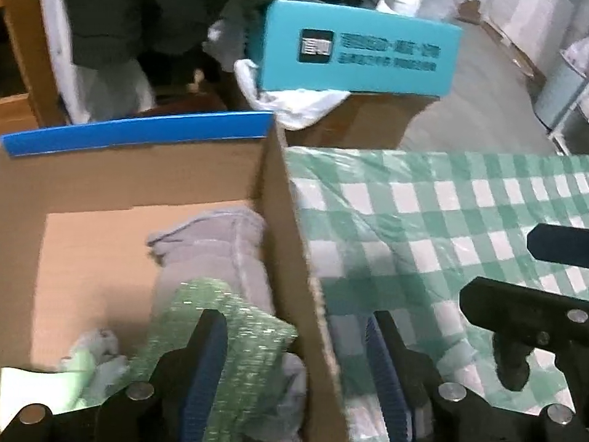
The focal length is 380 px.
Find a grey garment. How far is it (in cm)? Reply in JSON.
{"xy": [219, 243], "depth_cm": 26.7}
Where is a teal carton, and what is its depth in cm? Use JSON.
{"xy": [308, 46], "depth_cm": 49.7}
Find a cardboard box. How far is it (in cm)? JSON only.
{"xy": [55, 263], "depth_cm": 29.3}
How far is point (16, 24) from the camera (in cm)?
47.1
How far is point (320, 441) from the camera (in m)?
0.197
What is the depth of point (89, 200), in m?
0.312
